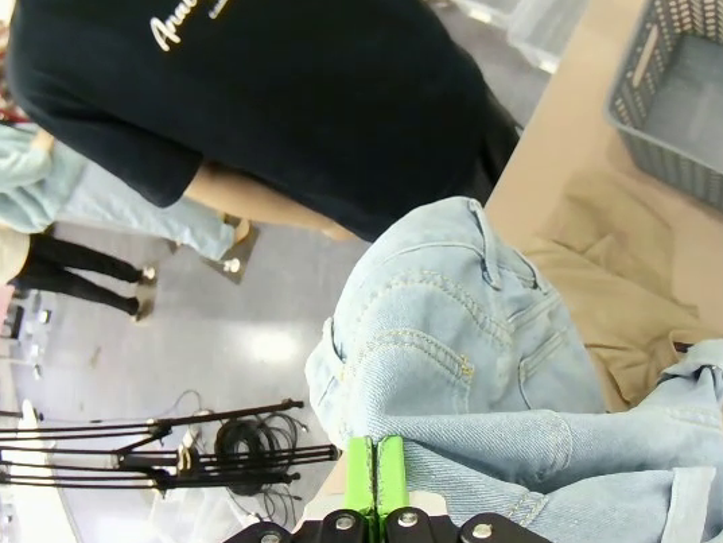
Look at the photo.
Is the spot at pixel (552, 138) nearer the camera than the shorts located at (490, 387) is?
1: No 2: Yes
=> 1
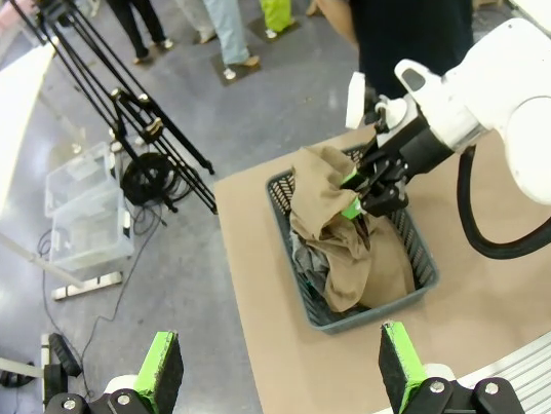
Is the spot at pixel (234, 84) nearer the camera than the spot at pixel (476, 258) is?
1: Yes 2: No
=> 2
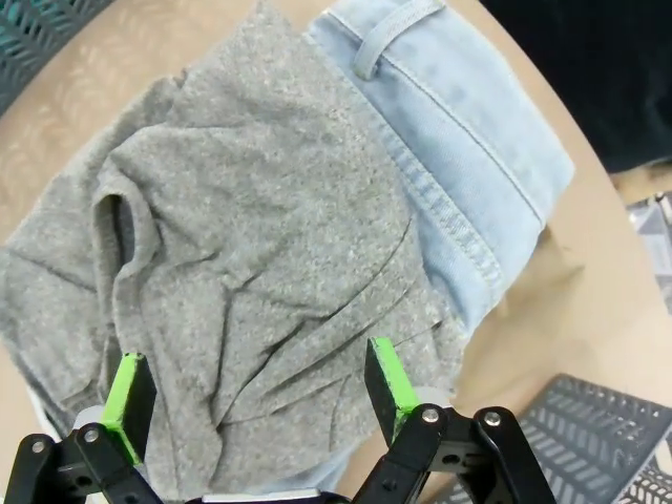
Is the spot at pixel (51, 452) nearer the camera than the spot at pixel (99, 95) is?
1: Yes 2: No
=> 1
